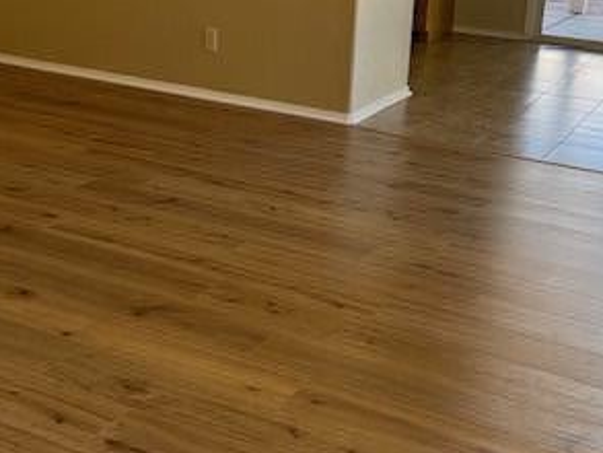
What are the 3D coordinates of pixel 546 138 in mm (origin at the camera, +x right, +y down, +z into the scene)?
(1279, -462, 4810)

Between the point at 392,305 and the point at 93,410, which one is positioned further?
the point at 392,305

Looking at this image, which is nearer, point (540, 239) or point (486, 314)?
point (486, 314)

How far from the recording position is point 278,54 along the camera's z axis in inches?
197

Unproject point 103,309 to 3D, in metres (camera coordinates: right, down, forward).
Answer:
(-0.60, 0.25, 2.83)

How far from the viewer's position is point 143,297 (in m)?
2.92

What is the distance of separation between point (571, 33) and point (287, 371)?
5930mm

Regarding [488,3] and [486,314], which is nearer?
[486,314]

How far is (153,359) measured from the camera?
8.45 ft

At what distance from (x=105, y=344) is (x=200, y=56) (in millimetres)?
2933

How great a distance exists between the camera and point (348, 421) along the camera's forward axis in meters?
2.36

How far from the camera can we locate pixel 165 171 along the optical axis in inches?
160

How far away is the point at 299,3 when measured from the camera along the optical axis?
4858 millimetres

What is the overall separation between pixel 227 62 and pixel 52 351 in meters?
2.90

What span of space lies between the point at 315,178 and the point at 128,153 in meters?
0.90

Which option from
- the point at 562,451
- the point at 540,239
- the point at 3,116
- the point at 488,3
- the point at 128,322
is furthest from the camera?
the point at 488,3

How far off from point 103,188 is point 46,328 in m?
1.21

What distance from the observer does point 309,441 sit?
7.43 ft

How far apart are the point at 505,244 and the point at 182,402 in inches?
61.9

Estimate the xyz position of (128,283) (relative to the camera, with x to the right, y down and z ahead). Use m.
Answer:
(-0.56, 0.18, 3.01)

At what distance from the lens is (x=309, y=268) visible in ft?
10.5

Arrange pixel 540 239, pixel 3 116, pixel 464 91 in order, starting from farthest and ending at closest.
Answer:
pixel 464 91 > pixel 3 116 > pixel 540 239

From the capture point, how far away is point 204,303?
9.54ft
